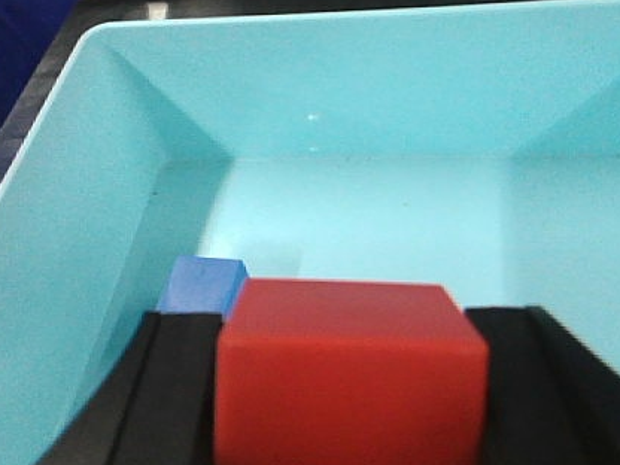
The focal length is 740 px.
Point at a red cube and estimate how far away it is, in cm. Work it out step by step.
Location: (350, 383)
Opposite edges: (217, 409), (484, 417)
Size in pixels = √((484 − 217)² + (417 − 409)²) = 267 px
True size ≈ 3.2 cm
Depth = focal length × true size ÷ size in pixels = 740 × 3.2 ÷ 267 = 8.9 cm
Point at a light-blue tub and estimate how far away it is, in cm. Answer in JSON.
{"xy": [583, 160], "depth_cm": 40.3}
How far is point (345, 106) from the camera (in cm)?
39.7
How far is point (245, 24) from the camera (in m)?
0.364
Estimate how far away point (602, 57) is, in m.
0.353
